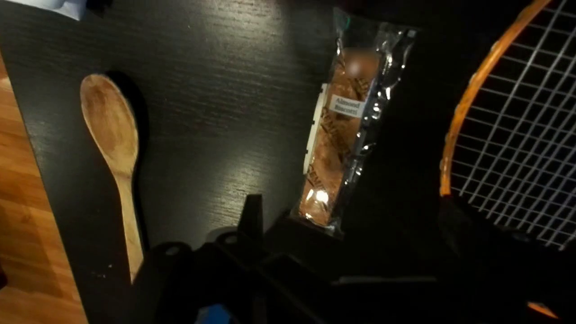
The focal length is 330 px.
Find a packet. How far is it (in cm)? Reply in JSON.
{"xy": [372, 42], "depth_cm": 19.7}
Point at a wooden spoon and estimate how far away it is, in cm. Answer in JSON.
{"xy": [106, 110], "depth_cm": 25.9}
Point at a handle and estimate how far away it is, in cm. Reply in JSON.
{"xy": [123, 181], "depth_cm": 29.0}
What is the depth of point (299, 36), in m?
0.21
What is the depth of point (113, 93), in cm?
24.6
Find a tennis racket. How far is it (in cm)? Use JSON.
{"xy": [509, 158], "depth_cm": 21.3}
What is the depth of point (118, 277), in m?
0.38
